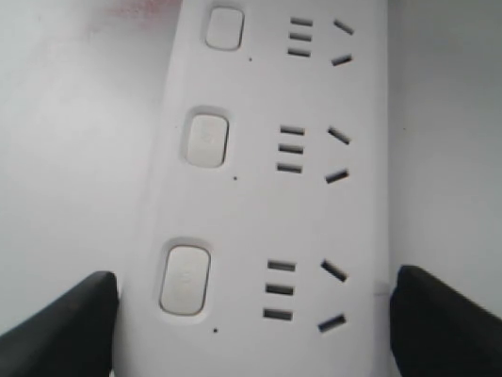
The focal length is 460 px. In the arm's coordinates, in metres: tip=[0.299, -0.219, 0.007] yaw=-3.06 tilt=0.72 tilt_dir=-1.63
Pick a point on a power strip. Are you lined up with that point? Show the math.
Power strip: pixel (262, 209)
Going straight down, the gripper lands at: (257, 321)
Offset right in the picture: about 0.000 m
Offset up in the picture: about 0.027 m
Picture right, in the arm's axes = (cos(yaw), sin(yaw)) = (cos(-3.06), sin(-3.06)) = (-0.997, -0.082)
Picture up, in the arm's axes = (-sin(yaw), cos(yaw)) = (0.082, -0.997)
Move = offset right * picture right + offset up * picture up = 0.000 * (-0.997, -0.082) + 0.027 * (0.082, -0.997) = (0.002, -0.027) m
Goal = tip + move = (0.299, -0.219) + (0.002, -0.027) = (0.301, -0.246) m
Length of the move = sqrt(0.002^2 + (-0.027)^2) = 0.027 m
Lined up (within 0.02 m)? 0.027 >= 0.02, so no
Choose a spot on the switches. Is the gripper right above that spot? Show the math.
Switches: pixel (206, 138)
Going straight down, the gripper lands at: (257, 321)
Offset right in the picture: about -0.015 m
Offset up in the picture: about 0.047 m
Picture right, in the arm's axes = (cos(yaw), sin(yaw)) = (cos(-3.06), sin(-3.06)) = (-0.997, -0.082)
Picture up, in the arm's axes = (-sin(yaw), cos(yaw)) = (0.082, -0.997)
Move = offset right * picture right + offset up * picture up = -0.015 * (-0.997, -0.082) + 0.047 * (0.082, -0.997) = (0.019, -0.046) m
Goal = tip + move = (0.299, -0.219) + (0.019, -0.046) = (0.318, -0.265) m
Length of the move = sqrt(0.019^2 + (-0.046)^2) = 0.050 m
Lined up (within 0.02 m)? 0.050 >= 0.02, so no
